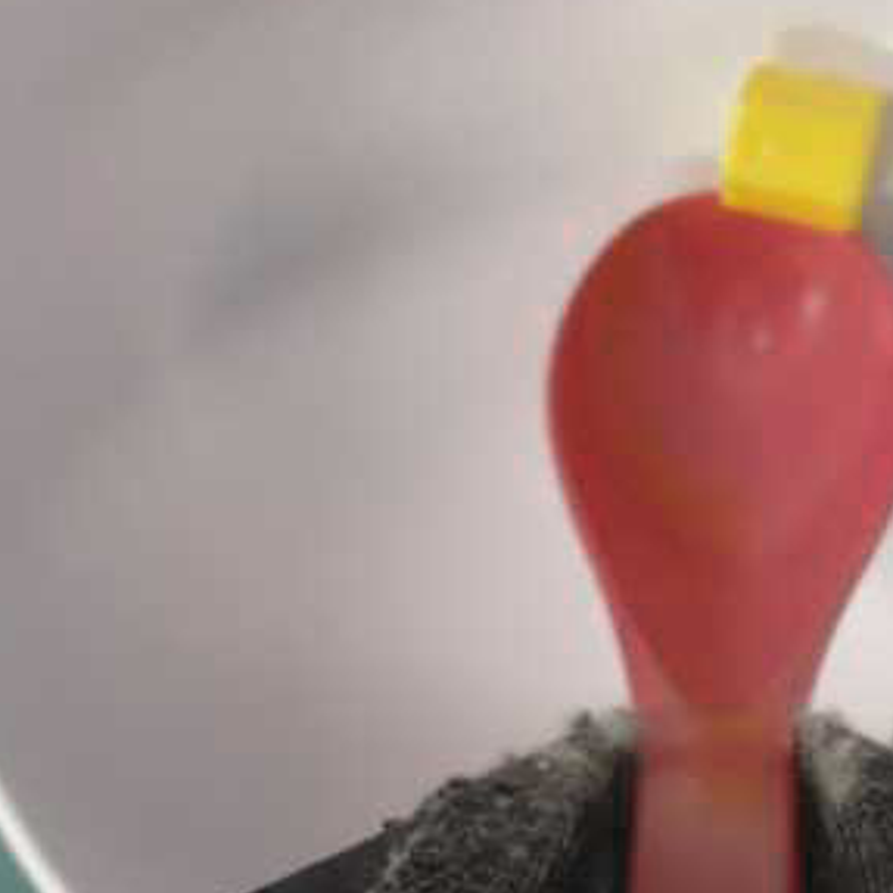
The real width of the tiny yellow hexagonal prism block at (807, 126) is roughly 1.4 cm.
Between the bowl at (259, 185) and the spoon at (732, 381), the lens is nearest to the spoon.
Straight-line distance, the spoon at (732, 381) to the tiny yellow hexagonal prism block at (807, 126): 3.5 cm.
